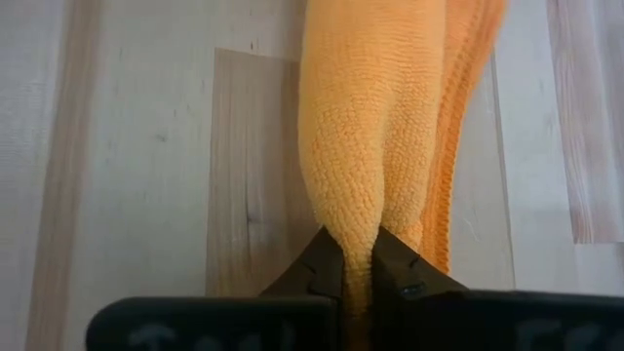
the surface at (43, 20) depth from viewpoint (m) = 0.077
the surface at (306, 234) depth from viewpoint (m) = 0.095
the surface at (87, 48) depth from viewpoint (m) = 0.080
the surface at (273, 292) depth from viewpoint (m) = 0.060
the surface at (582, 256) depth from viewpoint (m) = 0.140
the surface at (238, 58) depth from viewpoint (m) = 0.094
